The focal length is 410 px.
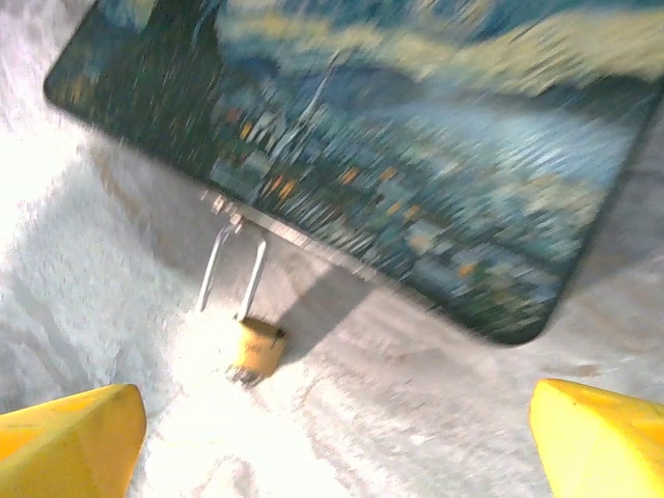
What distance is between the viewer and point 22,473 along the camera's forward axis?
0.060m

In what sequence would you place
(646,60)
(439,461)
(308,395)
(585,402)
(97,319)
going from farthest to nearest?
(97,319) → (308,395) → (439,461) → (646,60) → (585,402)

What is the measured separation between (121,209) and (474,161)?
0.790 ft

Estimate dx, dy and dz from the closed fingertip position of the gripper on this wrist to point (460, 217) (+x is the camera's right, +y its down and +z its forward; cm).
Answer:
(3.9, -4.5, 3.4)

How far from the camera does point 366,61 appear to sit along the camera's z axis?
0.494ft

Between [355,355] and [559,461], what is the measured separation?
13.5 centimetres

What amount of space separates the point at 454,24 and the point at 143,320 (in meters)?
0.232

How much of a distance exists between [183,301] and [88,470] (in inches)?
7.06

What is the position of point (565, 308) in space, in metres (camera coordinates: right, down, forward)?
(0.110, 0.029, 0.192)

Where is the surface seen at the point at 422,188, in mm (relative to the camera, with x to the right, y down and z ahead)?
(29, -20, 134)

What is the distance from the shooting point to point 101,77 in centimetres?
18.7

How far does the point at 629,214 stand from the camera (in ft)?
0.633

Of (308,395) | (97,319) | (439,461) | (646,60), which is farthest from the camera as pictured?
(97,319)

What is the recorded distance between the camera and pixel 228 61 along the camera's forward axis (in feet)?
0.553

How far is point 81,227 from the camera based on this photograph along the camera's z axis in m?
0.283

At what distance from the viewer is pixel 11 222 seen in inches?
11.93

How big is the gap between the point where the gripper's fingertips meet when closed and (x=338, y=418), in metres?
0.126

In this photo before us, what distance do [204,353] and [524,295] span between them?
183mm

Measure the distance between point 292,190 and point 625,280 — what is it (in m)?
0.161

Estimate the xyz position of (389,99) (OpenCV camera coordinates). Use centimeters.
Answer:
(2.0, -5.3, 14.5)

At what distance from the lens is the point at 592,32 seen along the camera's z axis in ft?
0.418

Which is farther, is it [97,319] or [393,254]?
[97,319]

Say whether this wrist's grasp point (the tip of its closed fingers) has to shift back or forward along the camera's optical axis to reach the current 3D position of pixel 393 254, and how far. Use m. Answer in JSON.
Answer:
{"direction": "forward", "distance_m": 0.038}

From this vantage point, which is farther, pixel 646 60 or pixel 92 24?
pixel 92 24

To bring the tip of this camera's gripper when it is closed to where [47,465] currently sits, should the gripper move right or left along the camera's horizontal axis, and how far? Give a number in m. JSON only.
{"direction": "left", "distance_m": 0.047}

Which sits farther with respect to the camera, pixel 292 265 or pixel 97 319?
pixel 97 319

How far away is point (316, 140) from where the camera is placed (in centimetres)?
14.9
